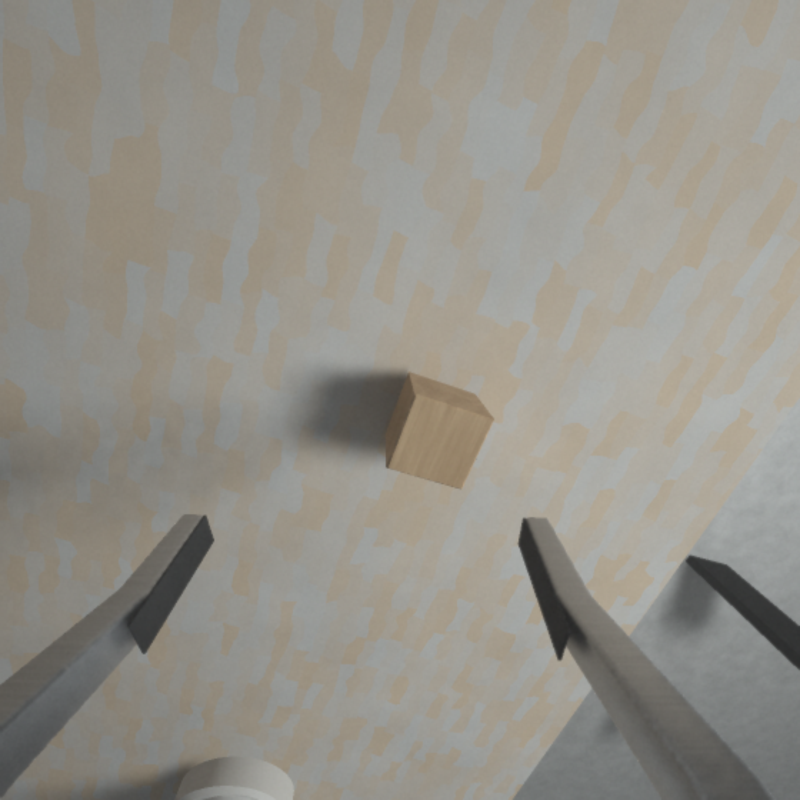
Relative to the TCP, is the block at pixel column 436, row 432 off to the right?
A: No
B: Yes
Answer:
B: Yes
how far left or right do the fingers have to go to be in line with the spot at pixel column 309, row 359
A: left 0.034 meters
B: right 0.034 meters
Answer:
A: left 0.034 meters
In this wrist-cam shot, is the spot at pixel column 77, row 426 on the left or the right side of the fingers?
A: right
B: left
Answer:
B: left
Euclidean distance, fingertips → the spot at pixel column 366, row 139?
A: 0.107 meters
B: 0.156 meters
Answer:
B: 0.156 meters
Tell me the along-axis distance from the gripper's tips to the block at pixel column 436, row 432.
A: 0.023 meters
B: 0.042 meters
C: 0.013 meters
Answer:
B: 0.042 meters
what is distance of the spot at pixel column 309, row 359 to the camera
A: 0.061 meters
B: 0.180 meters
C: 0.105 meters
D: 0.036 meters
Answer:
B: 0.180 meters
